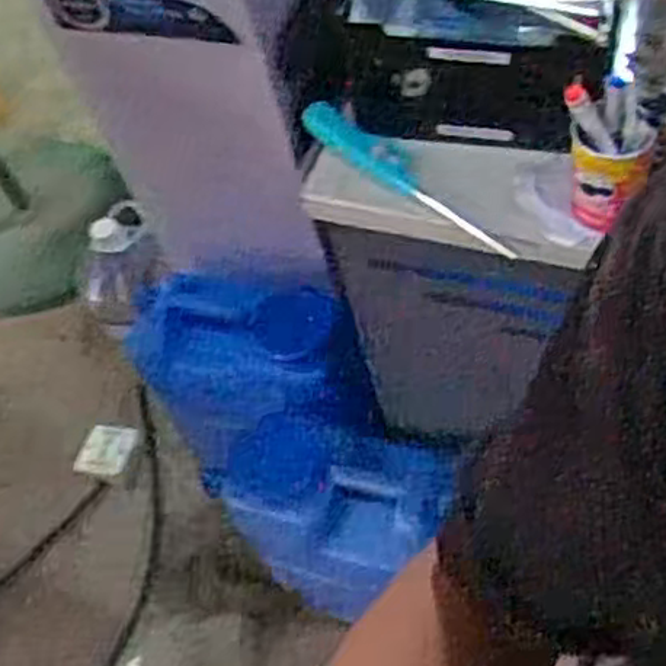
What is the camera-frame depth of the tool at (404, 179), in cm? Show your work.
Edges: (303, 110), (517, 257)
Actual span parallel to the image plane ≈ 25.3 cm
Span in the image = sqrt((517 - 303)^2 + (257 - 110)^2) = 260 px
Focal length ≈ 960 px
Depth = focal length * actual span / span in the image = 960 * 25.3 / 260 = 93.4 cm
